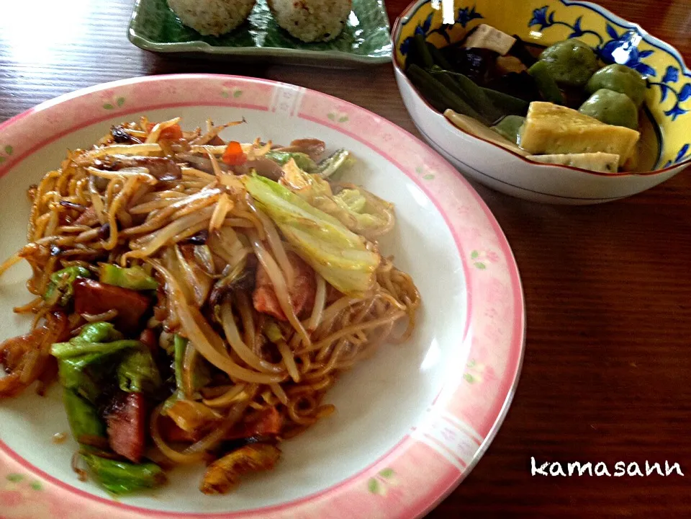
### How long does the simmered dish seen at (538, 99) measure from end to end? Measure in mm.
136 mm

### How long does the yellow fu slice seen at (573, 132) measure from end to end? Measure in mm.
52 mm

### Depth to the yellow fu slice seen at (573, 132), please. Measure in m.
0.280 m

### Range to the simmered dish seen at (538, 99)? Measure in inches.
13.1 in

